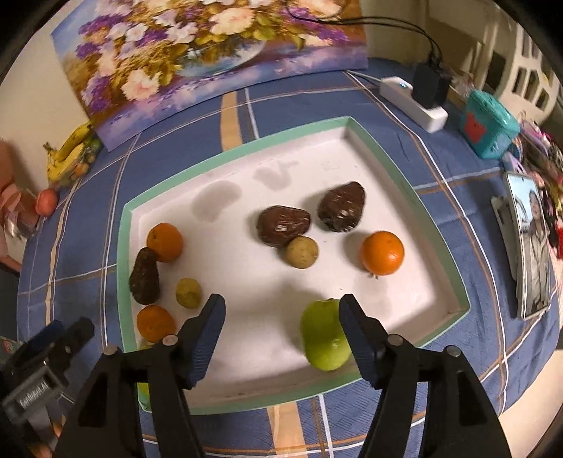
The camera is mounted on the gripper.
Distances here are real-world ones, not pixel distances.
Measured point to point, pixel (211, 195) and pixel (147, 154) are 18.0 centimetres apart.
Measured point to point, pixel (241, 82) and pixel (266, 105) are 10.5 centimetres apart.
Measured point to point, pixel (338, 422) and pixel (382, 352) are 11.4 centimetres apart.
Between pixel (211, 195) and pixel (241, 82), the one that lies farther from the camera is pixel (241, 82).
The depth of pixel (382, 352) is 6.8 centimetres.
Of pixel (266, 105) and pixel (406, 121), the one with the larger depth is pixel (266, 105).
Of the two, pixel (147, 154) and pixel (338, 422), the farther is pixel (147, 154).
